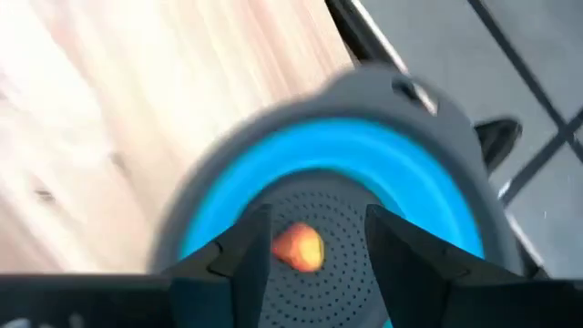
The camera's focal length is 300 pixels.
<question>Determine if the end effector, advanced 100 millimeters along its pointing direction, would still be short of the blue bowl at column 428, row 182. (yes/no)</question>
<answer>No.</answer>
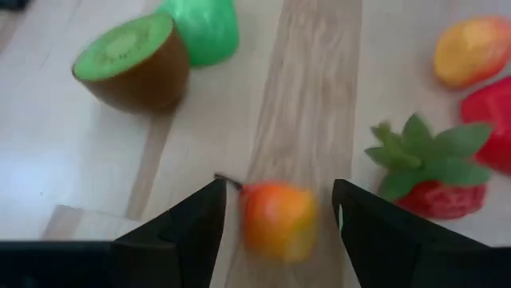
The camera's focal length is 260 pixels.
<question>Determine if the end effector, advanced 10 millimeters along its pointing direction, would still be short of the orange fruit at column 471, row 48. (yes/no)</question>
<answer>Yes.</answer>
